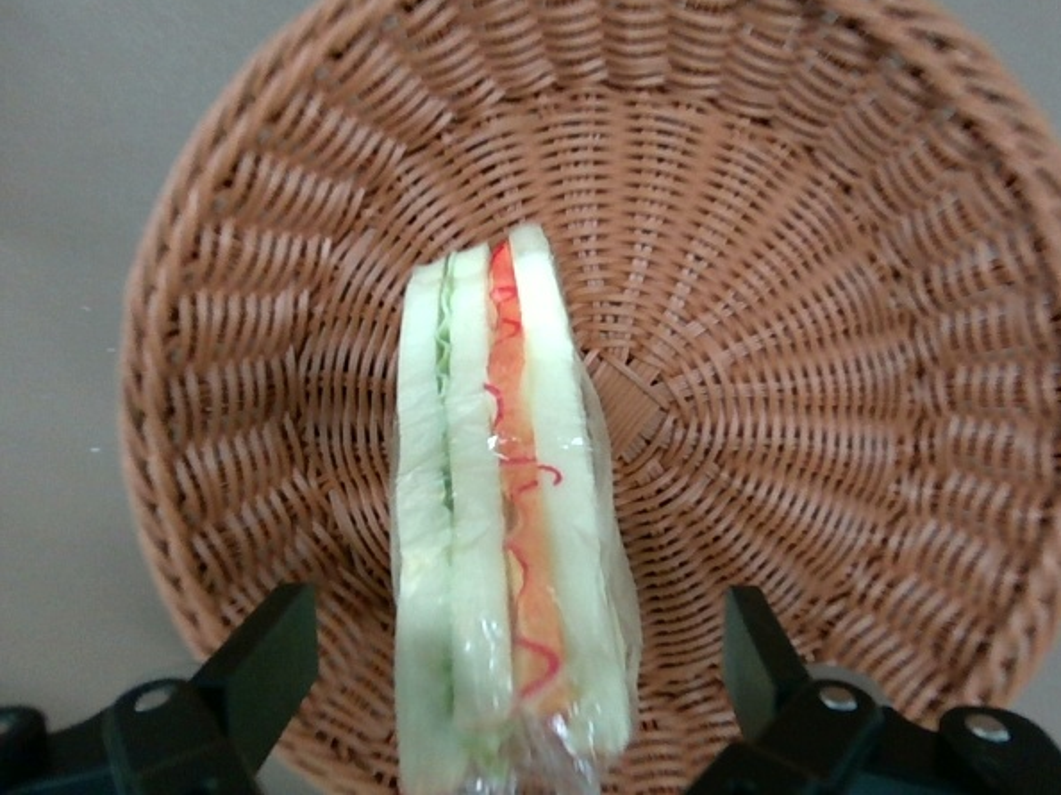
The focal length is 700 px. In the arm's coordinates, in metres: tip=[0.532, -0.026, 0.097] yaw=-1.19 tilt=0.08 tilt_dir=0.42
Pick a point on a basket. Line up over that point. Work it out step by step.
Basket: at (856, 295)
Going straight down, the gripper lands at: (525, 597)
Error right in the image ≈ 0.108 m
Error up in the image ≈ 0.072 m
Image right, in the arm's axes = (cos(yaw), sin(yaw)) = (cos(-1.19), sin(-1.19)) = (0.372, -0.928)
Image up, in the arm's axes = (-sin(yaw), cos(yaw)) = (0.928, 0.372)
Move = error right × image right + error up × image up = 0.108 × (0.372, -0.928) + 0.072 × (0.928, 0.372) = (0.107, -0.073) m
Target = tip + move = (0.532, -0.026) + (0.107, -0.073) = (0.639, -0.099) m
Length of the move = √(0.107² + (-0.073)²) = 0.130 m
Lined up before moving (within 0.02 m)? 0.130 ≥ 0.02, so no
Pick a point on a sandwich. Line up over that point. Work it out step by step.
Sandwich: at (509, 527)
Going straight down, the gripper lands at: (525, 597)
Error right in the image ≈ -0.002 m
Error up in the image ≈ 0.019 m
Image right, in the arm's axes = (cos(yaw), sin(yaw)) = (cos(-1.19), sin(-1.19)) = (0.372, -0.928)
Image up, in the arm's axes = (-sin(yaw), cos(yaw)) = (0.928, 0.372)
Move = error right × image right + error up × image up = -0.002 × (0.372, -0.928) + 0.019 × (0.928, 0.372) = (0.017, 0.009) m
Target = tip + move = (0.532, -0.026) + (0.017, 0.009) = (0.549, -0.017) m
Length of the move = √(0.017² + 0.009²) = 0.019 m
Lined up before moving (within 0.02 m)? 0.019 < 0.02, so yes
